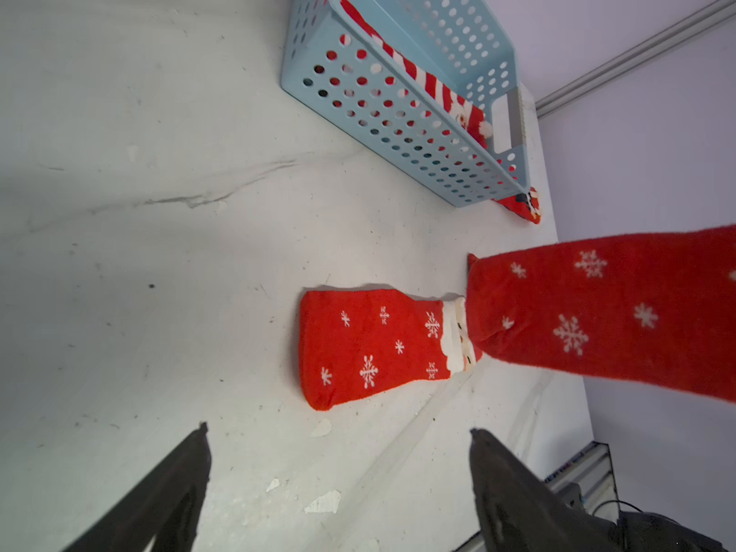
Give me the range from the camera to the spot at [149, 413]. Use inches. 6.1
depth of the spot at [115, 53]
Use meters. 0.171
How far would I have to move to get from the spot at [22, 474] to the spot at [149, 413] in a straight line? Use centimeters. 4.8
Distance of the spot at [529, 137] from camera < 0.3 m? No.
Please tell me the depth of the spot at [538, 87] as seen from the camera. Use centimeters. 75.3
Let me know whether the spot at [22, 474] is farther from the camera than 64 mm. Yes.
